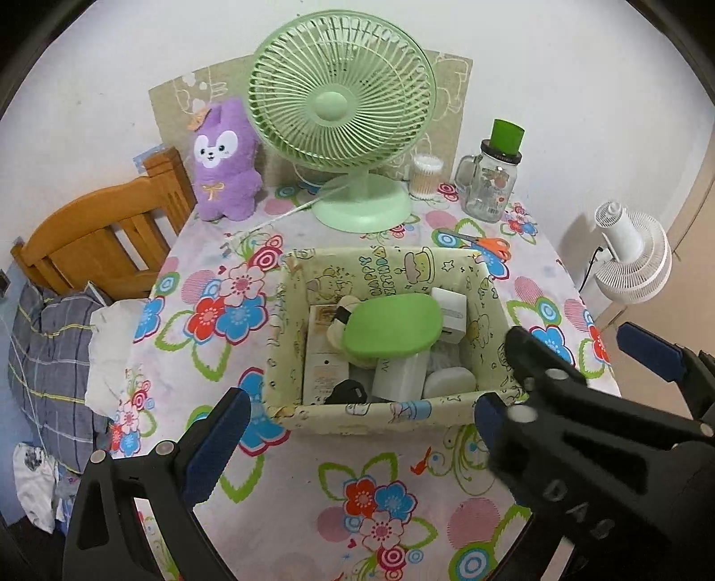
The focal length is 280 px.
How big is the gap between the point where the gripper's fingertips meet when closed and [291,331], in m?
0.124

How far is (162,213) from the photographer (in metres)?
0.498

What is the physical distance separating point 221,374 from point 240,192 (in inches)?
11.95

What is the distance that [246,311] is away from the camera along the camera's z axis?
0.333 metres

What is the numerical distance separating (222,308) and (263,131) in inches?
9.34

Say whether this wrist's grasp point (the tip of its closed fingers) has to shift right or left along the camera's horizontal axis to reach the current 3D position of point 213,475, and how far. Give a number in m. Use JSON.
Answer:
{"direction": "left", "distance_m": 0.050}

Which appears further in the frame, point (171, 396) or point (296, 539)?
point (171, 396)

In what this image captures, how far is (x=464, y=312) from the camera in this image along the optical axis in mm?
261

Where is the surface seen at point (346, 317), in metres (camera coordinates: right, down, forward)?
(-0.014, 0.005, 0.280)

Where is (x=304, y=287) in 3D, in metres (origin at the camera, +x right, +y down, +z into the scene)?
(-0.058, -0.026, 0.283)

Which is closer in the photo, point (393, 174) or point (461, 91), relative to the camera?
point (461, 91)

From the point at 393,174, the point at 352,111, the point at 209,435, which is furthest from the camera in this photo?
the point at 393,174

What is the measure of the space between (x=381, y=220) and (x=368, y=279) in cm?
18.1

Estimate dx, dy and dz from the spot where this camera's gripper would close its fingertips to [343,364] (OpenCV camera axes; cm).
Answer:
(-1.6, 1.6, 13.5)

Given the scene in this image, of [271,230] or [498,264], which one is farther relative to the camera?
[271,230]

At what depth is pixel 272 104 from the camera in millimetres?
219

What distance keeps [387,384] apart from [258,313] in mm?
189

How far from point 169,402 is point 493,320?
363 millimetres

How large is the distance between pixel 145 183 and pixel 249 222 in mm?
281

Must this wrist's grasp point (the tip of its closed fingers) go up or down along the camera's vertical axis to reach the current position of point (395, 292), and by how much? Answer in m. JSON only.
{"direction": "up", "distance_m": 0.057}

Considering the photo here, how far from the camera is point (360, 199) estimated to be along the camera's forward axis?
43.1cm

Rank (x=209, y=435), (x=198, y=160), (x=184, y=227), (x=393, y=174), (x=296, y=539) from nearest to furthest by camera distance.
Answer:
(x=209, y=435) < (x=296, y=539) < (x=198, y=160) < (x=184, y=227) < (x=393, y=174)

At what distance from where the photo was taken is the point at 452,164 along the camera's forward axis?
0.496m

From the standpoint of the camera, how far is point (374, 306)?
0.273m

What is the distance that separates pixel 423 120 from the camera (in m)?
0.251

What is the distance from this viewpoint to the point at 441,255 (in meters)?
0.262

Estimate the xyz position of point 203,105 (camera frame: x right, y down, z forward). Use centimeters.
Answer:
(-28.8, -38.0, 33.1)
